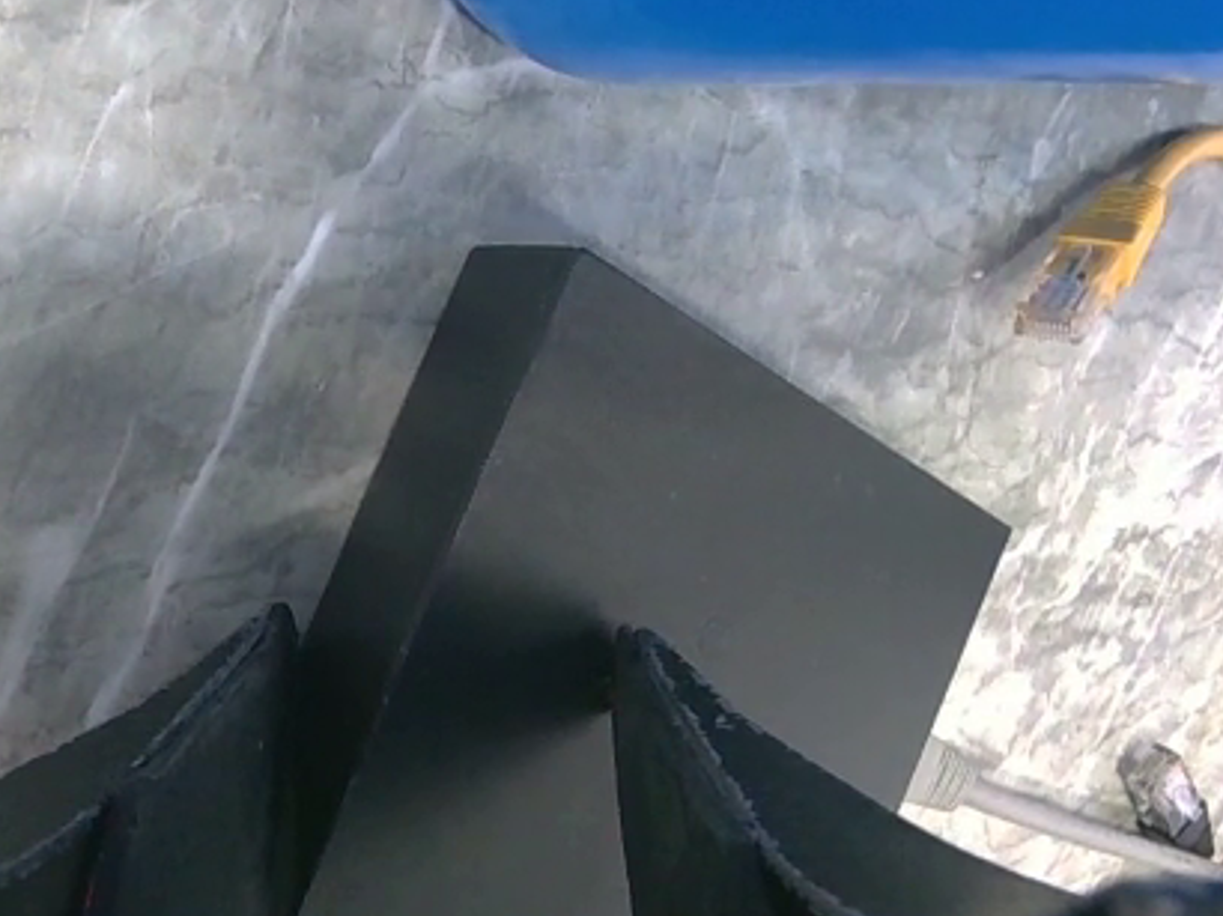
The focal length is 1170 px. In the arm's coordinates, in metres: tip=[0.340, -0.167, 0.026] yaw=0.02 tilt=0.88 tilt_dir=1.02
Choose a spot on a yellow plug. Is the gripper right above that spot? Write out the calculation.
Yellow plug: at (1096, 255)
Going straight down, the gripper lands at: (453, 647)
Gap right in the image ≈ 0.128 m
Gap up in the image ≈ 0.053 m
Image right, in the arm's axes = (cos(yaw), sin(yaw)) = (cos(0.02), sin(0.02)) = (1.000, 0.020)
Image up, in the arm's axes = (-sin(yaw), cos(yaw)) = (-0.020, 1.000)
Move = gap right × image right + gap up × image up = 0.128 × (1.000, 0.020) + 0.053 × (-0.020, 1.000) = (0.127, 0.056) m
Goal = tip + move = (0.340, -0.167) + (0.127, 0.056) = (0.467, -0.111) m
Distance to move = √(0.127² + 0.056²) = 0.139 m
Lined up (within 0.02 m)? 0.139 ≥ 0.02, so no
